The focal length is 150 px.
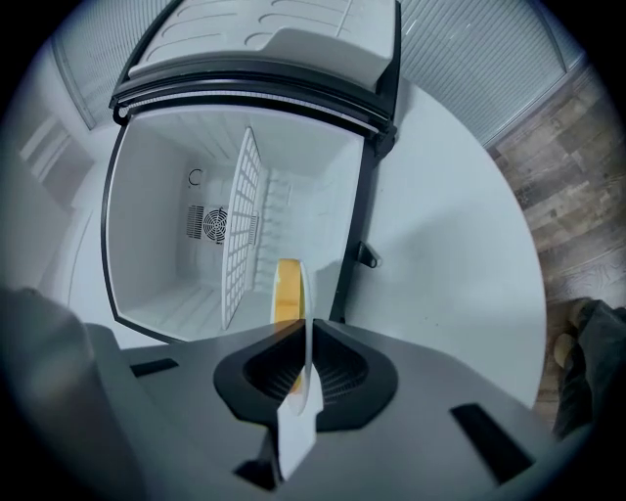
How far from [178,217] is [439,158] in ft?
1.793

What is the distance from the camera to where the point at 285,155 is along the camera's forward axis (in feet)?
0.915

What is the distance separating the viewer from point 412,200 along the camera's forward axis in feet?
0.524

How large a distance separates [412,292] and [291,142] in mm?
292

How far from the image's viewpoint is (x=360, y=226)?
0.213 metres

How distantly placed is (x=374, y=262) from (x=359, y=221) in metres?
0.065

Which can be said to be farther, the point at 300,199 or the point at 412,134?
the point at 300,199

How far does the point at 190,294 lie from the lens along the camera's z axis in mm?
302

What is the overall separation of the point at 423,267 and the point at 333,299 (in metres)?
0.137

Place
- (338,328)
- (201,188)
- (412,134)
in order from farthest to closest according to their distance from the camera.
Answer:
(201,188)
(412,134)
(338,328)

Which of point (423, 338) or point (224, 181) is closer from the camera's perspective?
point (423, 338)

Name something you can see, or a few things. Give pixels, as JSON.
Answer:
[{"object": "bread", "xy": [286, 289]}, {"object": "plate", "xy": [305, 295]}]

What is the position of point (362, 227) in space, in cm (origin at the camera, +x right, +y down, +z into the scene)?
(7.4, -3.2, 21.5)

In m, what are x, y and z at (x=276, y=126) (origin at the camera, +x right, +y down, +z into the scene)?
(-0.056, -0.187, 0.186)

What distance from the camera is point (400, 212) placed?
0.177 metres

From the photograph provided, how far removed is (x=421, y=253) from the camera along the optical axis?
142 millimetres

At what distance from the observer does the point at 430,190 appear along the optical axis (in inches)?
5.25

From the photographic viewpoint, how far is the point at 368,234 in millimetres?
239
